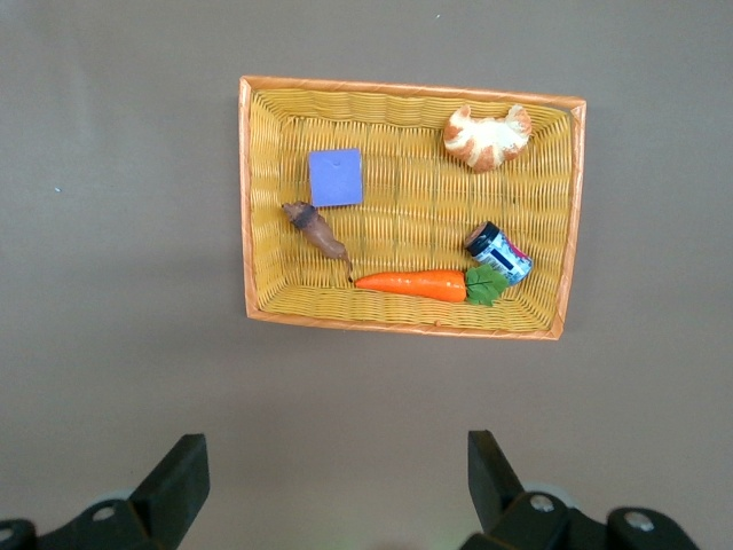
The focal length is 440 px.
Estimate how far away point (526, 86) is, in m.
0.553
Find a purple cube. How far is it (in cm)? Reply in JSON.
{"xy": [335, 169], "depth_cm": 50.9}
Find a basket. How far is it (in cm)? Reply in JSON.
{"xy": [426, 199], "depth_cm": 57.6}
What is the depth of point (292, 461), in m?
0.647
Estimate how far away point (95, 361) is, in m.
0.626
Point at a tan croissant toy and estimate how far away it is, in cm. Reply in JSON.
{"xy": [487, 142], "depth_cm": 50.8}
